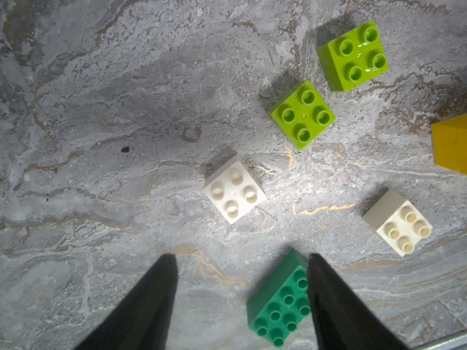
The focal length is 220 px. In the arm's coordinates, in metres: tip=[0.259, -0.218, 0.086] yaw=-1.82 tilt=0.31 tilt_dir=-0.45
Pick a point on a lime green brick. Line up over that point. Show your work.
Lime green brick: pixel (352, 58)
Going straight down, the gripper lands at: (238, 210)
Error right in the picture ≈ 0.073 m
Error up in the picture ≈ 0.093 m
Picture right, in the arm's axes = (cos(yaw), sin(yaw)) = (cos(-1.82), sin(-1.82)) = (-0.247, -0.969)
Picture up, in the arm's axes = (-sin(yaw), cos(yaw)) = (0.969, -0.247)
Move = error right × picture right + error up × picture up = 0.073 × (-0.247, -0.969) + 0.093 × (0.969, -0.247) = (0.072, -0.094) m
New position = tip + move = (0.259, -0.218) + (0.072, -0.094) = (0.331, -0.312) m
Length of the move = √(0.072² + (-0.094)²) = 0.118 m
Lined up already (within 0.02 m)? 0.118 ≥ 0.02, so no
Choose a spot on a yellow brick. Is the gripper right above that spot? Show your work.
Yellow brick: pixel (459, 135)
Going straight down, the gripper lands at: (238, 210)
Error right in the picture ≈ 0.149 m
Error up in the picture ≈ 0.047 m
Picture right, in the arm's axes = (cos(yaw), sin(yaw)) = (cos(-1.82), sin(-1.82)) = (-0.247, -0.969)
Picture up, in the arm's axes = (-sin(yaw), cos(yaw)) = (0.969, -0.247)
Move = error right × picture right + error up × picture up = 0.149 × (-0.247, -0.969) + 0.047 × (0.969, -0.247) = (0.009, -0.156) m
New position = tip + move = (0.259, -0.218) + (0.009, -0.156) = (0.268, -0.374) m
Length of the move = √(0.009² + (-0.156)²) = 0.156 m
Lined up (within 0.02 m)? 0.156 ≥ 0.02, so no
